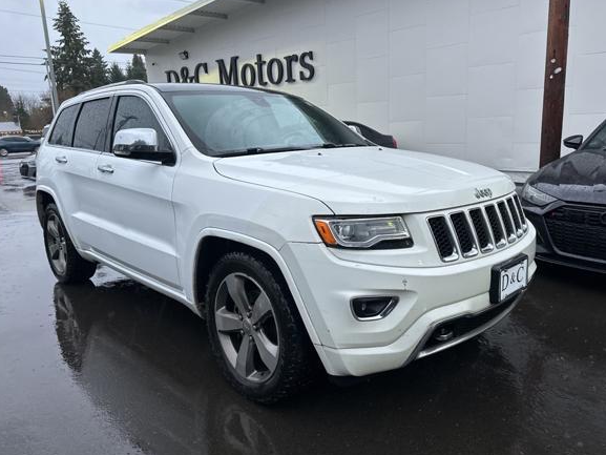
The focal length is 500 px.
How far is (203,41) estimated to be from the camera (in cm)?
1595

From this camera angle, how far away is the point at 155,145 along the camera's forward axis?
3.05m

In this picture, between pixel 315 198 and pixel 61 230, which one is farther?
pixel 61 230

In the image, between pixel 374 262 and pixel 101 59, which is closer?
pixel 374 262

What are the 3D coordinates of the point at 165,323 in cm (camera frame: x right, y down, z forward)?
(-109, 76, 398)

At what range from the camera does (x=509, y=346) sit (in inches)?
133

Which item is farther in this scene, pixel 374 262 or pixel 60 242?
pixel 60 242

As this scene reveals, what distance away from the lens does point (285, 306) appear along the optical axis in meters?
2.38

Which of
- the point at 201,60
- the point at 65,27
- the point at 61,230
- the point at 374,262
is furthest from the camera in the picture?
the point at 65,27

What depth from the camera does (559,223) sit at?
4.18 metres

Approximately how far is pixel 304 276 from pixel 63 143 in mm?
3465

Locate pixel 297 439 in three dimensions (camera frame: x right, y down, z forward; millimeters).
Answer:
(-25, 1041, 2465)

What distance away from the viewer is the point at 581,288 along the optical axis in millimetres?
4384

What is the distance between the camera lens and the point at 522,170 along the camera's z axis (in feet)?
27.6

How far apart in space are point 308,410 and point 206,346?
1.11 metres

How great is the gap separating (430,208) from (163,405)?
1.82m

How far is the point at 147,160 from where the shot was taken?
3.18 m

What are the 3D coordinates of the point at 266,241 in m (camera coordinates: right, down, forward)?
(-0.17, 0.06, 2.39)

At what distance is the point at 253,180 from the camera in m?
2.58

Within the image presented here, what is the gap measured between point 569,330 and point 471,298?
1.72m

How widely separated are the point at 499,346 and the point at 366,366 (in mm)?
1557

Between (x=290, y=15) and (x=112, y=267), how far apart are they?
1025 cm

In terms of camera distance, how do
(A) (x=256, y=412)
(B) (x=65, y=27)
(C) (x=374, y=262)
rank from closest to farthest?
(C) (x=374, y=262)
(A) (x=256, y=412)
(B) (x=65, y=27)
